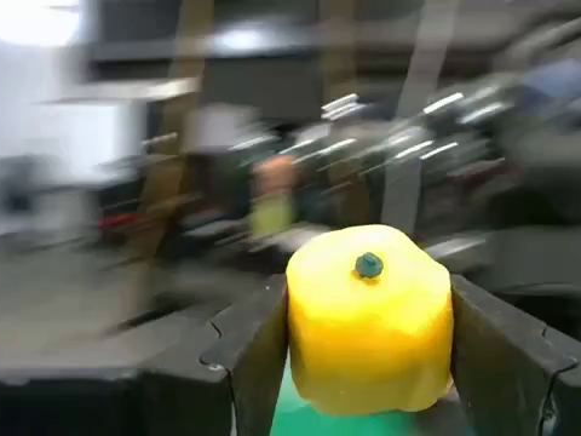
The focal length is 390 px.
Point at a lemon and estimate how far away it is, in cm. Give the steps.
Pixel: (369, 286)
Opposite edges: (364, 225), (375, 411)
Span in the image = sqrt((375 - 364)^2 + (411 - 225)^2) = 186 px
True span: about 4.7 cm
Distance = focal length * true span / span in the image = 390 * 4.7 / 186 = 9.9 cm
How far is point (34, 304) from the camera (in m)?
2.95
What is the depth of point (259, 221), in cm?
278.6
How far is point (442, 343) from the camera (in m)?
0.09
